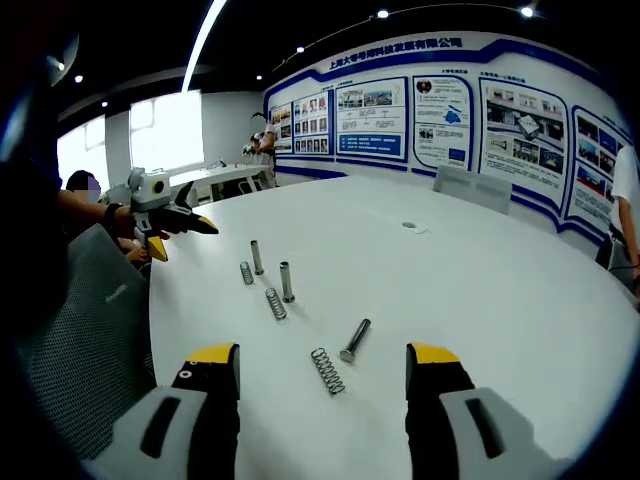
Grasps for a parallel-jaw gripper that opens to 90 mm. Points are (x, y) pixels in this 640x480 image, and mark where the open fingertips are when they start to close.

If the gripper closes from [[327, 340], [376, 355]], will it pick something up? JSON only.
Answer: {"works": true}

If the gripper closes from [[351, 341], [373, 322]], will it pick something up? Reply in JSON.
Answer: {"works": false, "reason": "finger_hits_object"}

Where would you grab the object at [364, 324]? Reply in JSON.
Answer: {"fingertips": [[344, 335], [370, 344]]}

